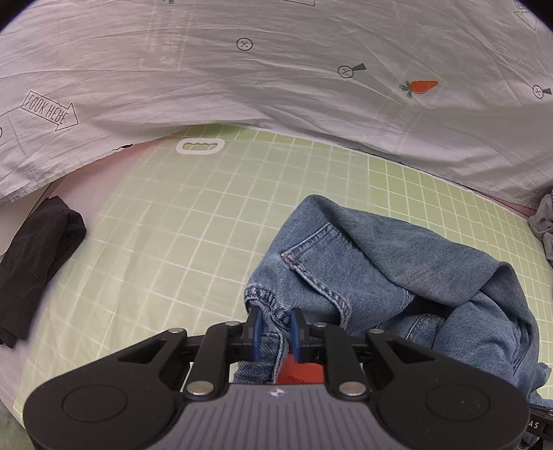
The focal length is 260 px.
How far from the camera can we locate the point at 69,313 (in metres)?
0.266

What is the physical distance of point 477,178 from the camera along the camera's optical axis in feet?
1.369

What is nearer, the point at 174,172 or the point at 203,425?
the point at 203,425

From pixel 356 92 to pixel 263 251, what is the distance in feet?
1.085

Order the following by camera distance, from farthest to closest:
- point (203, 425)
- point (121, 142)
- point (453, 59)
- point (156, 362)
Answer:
point (121, 142) → point (453, 59) → point (156, 362) → point (203, 425)

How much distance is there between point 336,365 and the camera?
2.68 inches

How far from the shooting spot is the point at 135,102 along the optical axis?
0.386m

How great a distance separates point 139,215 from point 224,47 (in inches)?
12.90

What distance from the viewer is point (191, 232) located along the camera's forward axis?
35.1 cm

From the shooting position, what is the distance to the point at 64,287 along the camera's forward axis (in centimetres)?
28.6

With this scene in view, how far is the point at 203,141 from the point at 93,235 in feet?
0.897

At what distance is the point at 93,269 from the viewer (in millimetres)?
307

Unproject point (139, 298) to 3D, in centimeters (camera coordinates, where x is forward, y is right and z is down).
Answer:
(29.2, -17.7, 7.4)

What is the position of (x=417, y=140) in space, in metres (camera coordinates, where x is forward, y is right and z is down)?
(0.431, 0.283, -0.202)

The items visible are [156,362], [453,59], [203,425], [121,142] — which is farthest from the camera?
[121,142]

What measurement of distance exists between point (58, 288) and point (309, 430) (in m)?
0.423

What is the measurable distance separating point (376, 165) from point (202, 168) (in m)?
0.322

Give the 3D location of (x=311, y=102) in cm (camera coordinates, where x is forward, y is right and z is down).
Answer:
(43.0, 6.5, -26.1)

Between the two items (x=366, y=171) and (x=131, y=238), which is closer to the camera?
(x=131, y=238)

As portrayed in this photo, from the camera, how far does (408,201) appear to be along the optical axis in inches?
15.77

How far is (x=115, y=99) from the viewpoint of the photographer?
0.364 meters

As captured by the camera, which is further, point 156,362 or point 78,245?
point 78,245

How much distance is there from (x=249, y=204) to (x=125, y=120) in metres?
0.310
